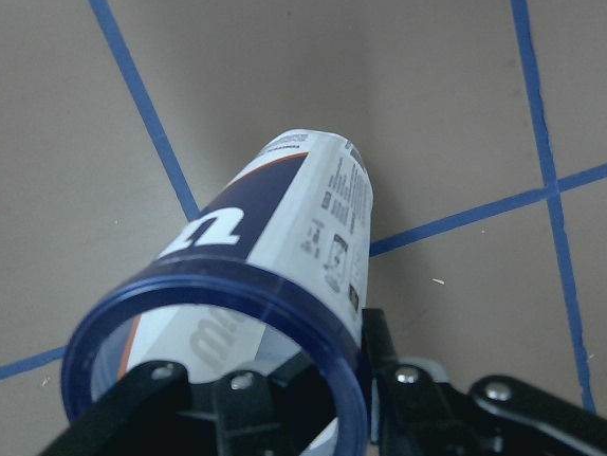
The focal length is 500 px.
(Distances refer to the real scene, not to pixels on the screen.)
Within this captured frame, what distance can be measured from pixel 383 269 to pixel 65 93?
0.23 meters

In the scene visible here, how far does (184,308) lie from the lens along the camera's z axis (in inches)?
6.91

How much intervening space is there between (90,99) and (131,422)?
258 mm

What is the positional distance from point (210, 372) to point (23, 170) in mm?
223

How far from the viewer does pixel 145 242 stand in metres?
0.34

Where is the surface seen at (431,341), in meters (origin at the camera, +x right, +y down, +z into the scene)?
(0.096, 0.085, 0.370)

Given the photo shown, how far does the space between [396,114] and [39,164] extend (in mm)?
230

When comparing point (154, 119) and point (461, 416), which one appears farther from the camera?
point (154, 119)

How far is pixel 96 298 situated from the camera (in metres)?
0.35

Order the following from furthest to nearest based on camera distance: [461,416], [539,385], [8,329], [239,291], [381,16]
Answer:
[539,385] → [8,329] → [381,16] → [239,291] → [461,416]

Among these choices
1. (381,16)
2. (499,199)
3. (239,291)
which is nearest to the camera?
(239,291)

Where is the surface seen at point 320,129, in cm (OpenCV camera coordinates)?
(1.1, -6.3, 31.6)

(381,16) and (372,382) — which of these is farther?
(381,16)

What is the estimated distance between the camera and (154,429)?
0.334ft

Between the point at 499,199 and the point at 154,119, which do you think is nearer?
the point at 154,119

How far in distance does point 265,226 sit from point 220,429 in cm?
6.2

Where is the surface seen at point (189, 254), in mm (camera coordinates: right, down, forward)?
(-29, 7, 129)

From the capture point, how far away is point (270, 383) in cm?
11.2

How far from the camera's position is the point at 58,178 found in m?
0.32

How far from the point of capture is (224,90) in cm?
30.6

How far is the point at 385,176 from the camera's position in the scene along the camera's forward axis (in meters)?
0.33

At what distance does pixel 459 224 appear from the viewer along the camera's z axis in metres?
0.34

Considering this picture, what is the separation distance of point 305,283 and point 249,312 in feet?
0.06
